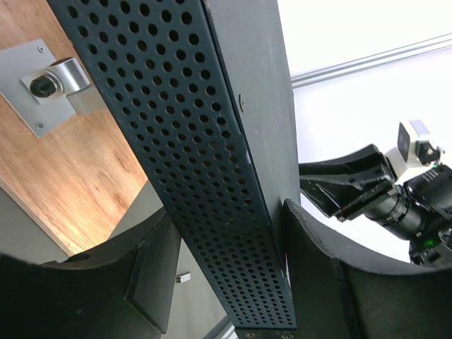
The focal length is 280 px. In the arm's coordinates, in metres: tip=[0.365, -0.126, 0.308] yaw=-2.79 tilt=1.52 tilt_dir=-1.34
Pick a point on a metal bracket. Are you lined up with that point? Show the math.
Metal bracket: pixel (25, 63)
Where the gripper would land if it went straight down: (231, 205)
Offset right in the image ~ -0.035 m
Offset up in the image ~ 0.230 m
Image right, in the arm's axes = (cos(yaw), sin(yaw)) = (cos(-2.79), sin(-2.79)) = (-0.939, -0.344)
Image up, in the arm's axes = (-sin(yaw), cos(yaw)) = (0.344, -0.939)
Move = offset right * image right + offset up * image up = -0.035 * (-0.939, -0.344) + 0.230 * (0.344, -0.939) = (0.112, -0.204) m
Target = tip + move = (0.365, -0.126) + (0.112, -0.204) = (0.477, -0.330) m
Distance to move = sqrt(0.112**2 + (-0.204)**2) = 0.233 m
Lined up (within 0.02 m)? 0.233 >= 0.02, so no
